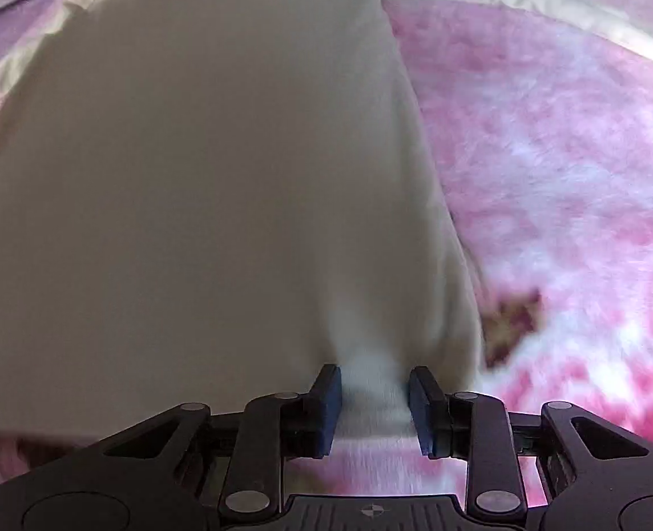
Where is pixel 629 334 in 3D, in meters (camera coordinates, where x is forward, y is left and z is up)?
(0.169, -0.148, -0.033)

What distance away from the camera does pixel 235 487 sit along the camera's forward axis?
61 millimetres

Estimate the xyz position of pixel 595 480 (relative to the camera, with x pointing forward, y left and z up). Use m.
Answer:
(0.052, -0.043, -0.035)

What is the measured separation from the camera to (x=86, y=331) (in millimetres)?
178

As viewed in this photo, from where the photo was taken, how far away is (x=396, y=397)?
0.496 ft

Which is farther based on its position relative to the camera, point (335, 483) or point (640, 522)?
point (335, 483)

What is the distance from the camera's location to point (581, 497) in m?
0.05

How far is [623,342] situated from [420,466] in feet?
0.39

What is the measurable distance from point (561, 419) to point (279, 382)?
10.9cm

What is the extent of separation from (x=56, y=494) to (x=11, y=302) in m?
0.19

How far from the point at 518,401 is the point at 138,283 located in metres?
0.18

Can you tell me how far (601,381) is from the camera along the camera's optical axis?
161 mm

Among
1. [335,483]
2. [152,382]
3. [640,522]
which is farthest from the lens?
[152,382]

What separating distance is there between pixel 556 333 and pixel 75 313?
0.23 m

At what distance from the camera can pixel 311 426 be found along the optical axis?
0.306 ft

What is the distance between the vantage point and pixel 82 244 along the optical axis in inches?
7.80

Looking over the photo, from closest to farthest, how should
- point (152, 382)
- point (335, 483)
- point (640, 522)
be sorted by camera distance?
point (640, 522)
point (335, 483)
point (152, 382)

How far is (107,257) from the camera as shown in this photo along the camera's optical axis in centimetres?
19.2

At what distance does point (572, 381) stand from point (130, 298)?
205mm

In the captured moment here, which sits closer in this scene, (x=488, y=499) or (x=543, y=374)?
(x=488, y=499)

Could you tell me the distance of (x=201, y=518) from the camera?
5.2 centimetres

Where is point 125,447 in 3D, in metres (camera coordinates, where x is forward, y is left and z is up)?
(0.074, 0.042, -0.036)
